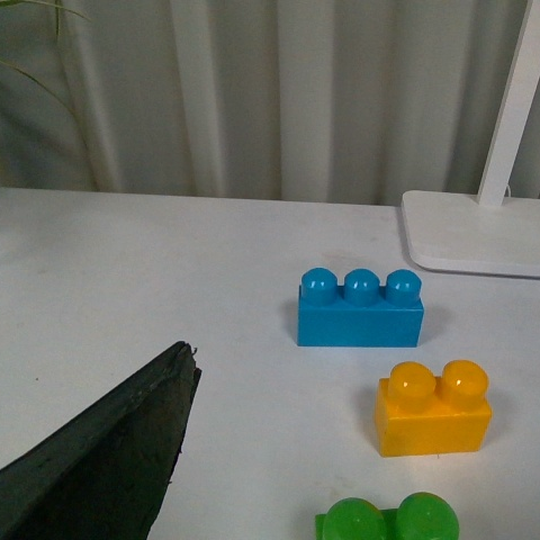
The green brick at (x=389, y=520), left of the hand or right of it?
Right

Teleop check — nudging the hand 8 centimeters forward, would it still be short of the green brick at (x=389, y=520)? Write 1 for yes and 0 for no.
0

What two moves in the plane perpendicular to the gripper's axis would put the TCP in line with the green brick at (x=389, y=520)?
1.5 centimeters to the right; 13.1 centimeters down

